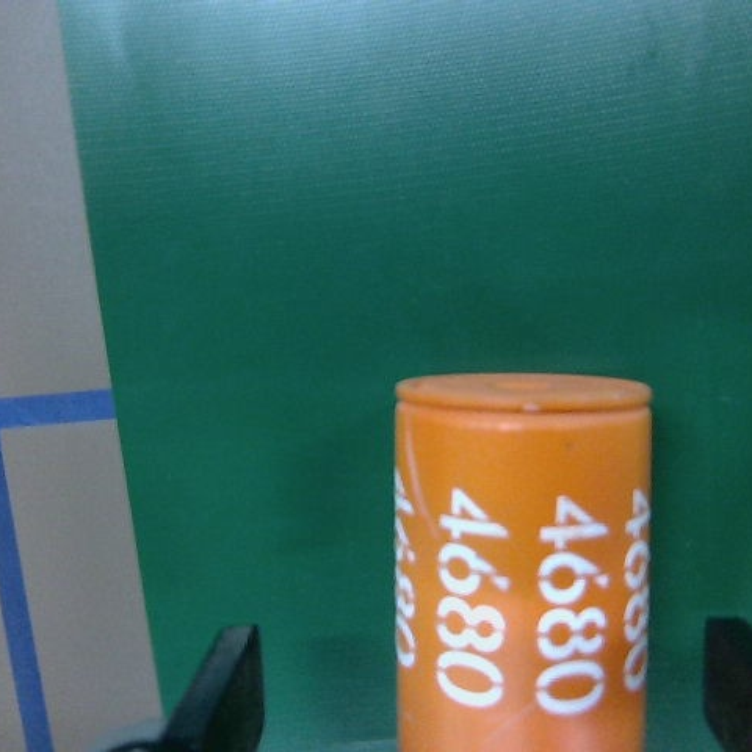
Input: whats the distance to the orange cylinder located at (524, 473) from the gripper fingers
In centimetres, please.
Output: ~5.9 centimetres
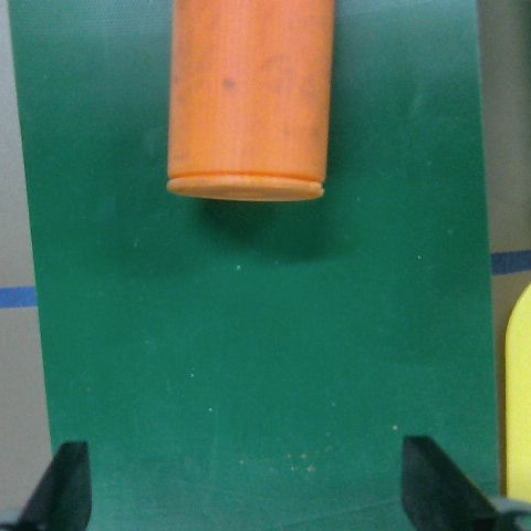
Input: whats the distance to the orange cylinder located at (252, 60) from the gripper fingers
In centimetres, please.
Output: ~11.4 centimetres
